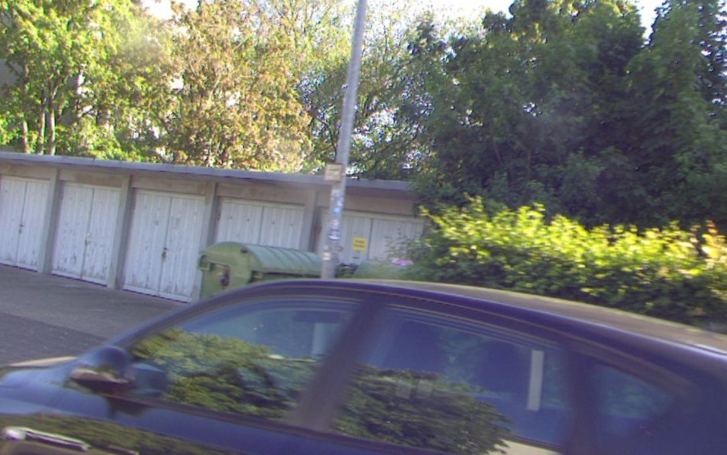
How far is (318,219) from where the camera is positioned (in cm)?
1545

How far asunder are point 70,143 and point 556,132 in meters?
26.6

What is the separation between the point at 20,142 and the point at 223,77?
17553 mm

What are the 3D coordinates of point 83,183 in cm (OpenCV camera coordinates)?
(-668, -99, 2010)

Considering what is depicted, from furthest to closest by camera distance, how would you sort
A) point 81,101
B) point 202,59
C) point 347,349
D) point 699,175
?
point 81,101 → point 202,59 → point 699,175 → point 347,349

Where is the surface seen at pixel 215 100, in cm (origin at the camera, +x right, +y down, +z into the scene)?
(-504, -426, 2844)

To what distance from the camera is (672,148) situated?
1203 centimetres

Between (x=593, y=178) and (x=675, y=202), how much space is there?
141cm

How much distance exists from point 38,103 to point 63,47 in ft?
27.6

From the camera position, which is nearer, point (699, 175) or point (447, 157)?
point (699, 175)

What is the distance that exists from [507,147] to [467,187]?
35.4 inches

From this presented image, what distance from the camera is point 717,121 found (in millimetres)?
11876

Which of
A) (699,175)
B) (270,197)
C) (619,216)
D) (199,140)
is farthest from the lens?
(199,140)

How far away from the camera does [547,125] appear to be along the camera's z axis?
1170 cm

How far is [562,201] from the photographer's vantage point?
462 inches

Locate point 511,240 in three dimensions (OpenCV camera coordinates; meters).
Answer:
(1.53, 0.13, 7.81)

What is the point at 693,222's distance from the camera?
11.3m

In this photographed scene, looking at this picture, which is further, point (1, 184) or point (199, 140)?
point (199, 140)

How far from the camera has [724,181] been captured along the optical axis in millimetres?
10349

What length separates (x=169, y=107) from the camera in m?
27.8

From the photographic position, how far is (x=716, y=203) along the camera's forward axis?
1089cm

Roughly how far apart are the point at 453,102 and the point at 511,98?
5.91 feet
